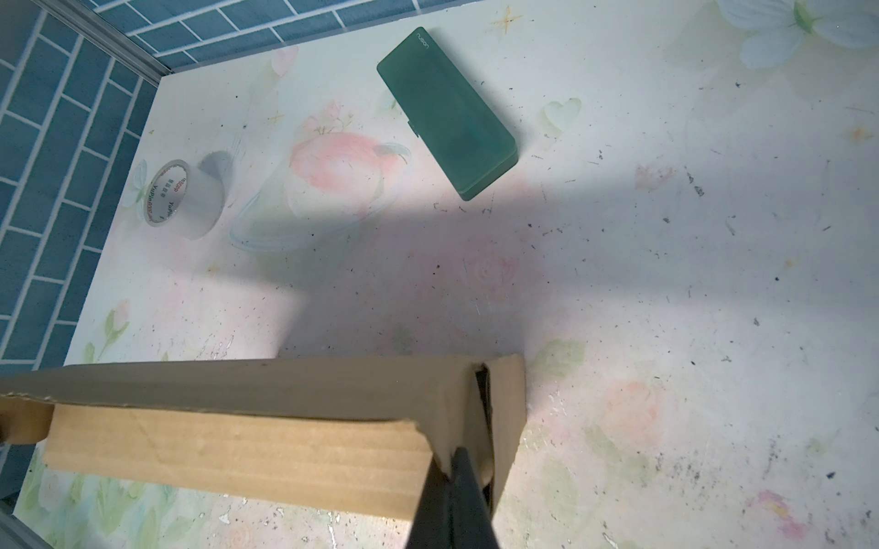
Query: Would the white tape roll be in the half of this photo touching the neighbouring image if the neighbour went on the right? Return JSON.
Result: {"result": "no"}
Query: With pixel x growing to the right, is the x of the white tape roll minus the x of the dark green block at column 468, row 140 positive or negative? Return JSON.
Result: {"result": "negative"}
